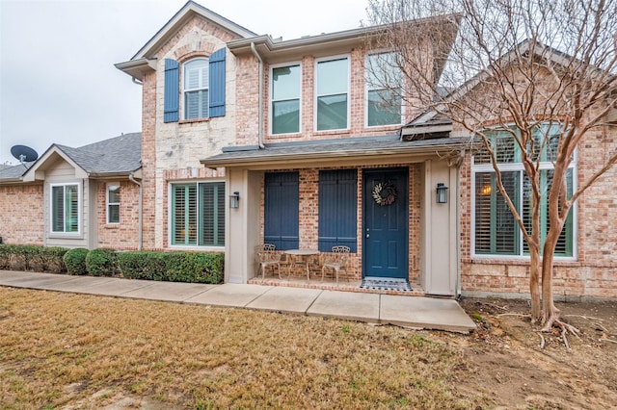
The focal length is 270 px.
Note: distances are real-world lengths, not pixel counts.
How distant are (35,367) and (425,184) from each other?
21.8ft

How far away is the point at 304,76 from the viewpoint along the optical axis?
7207 mm

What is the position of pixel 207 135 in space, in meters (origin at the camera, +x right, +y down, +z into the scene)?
(-2.87, -1.99, 7.67)

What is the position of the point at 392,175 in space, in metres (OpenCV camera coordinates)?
(2.09, -0.73, 6.68)

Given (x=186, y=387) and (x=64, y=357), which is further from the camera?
(x=64, y=357)

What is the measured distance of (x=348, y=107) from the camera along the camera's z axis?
6934 millimetres

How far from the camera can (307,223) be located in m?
7.10

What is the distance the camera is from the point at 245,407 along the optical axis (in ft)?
8.30

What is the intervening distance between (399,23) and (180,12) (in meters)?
6.60

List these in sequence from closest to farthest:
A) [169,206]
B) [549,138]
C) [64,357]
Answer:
[64,357] → [549,138] → [169,206]

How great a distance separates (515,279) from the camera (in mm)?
5738

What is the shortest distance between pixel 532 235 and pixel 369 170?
3.44 m

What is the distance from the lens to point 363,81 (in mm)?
6777

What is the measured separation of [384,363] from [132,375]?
293cm

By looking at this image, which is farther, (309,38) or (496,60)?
(309,38)

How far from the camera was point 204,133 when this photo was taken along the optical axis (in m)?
7.70

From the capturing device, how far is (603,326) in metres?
4.38

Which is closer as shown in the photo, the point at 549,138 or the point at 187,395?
the point at 187,395

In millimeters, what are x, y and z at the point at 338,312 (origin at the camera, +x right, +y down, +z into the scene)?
(536, 1899, 4758)

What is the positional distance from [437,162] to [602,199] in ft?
11.1

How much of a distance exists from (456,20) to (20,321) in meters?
8.63

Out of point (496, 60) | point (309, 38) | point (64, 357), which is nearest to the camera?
point (64, 357)

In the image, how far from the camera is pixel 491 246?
5941 mm
